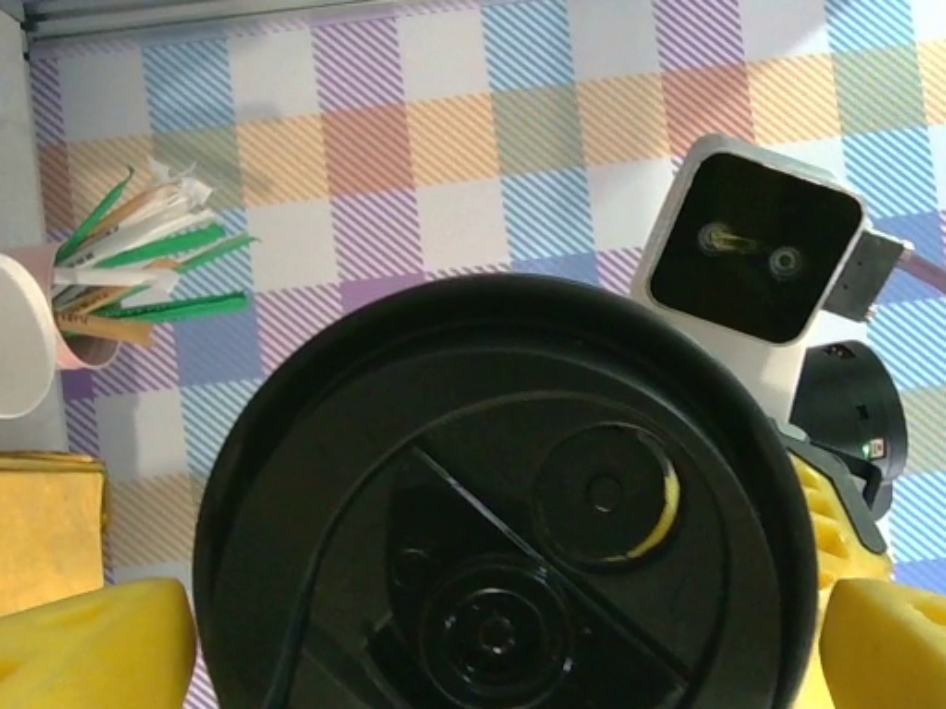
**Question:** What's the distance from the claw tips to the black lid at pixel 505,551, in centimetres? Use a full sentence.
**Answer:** The black lid at pixel 505,551 is located 0.9 cm from the end effector's fingertips.

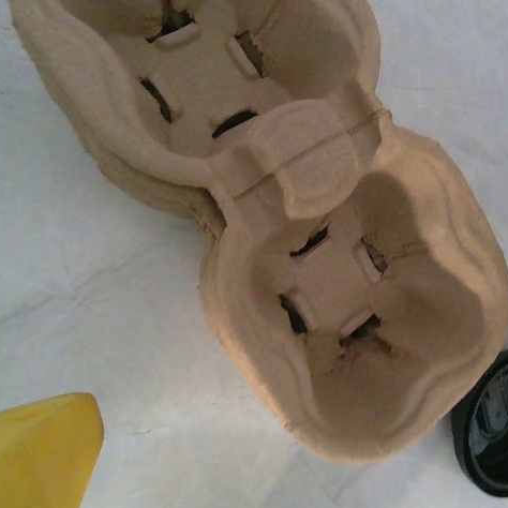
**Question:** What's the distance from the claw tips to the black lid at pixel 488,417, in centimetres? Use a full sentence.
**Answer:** The black lid at pixel 488,417 is located 21.7 cm from the end effector's fingertips.

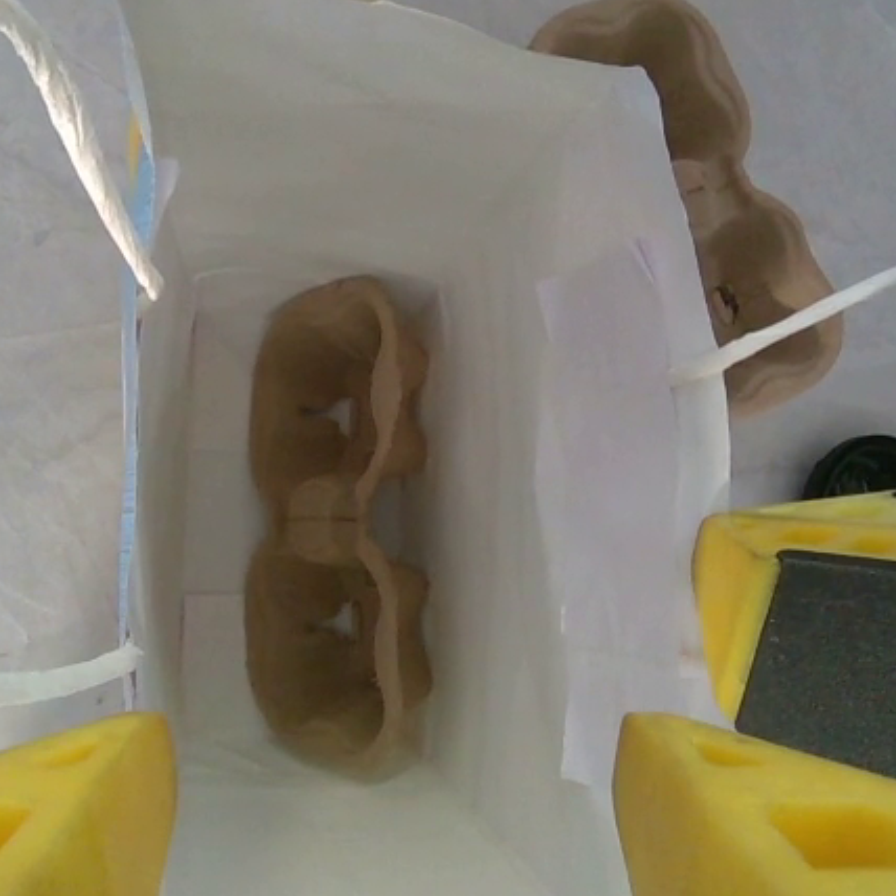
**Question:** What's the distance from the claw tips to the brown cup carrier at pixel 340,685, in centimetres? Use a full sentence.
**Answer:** The brown cup carrier at pixel 340,685 is located 30.2 cm from the end effector's fingertips.

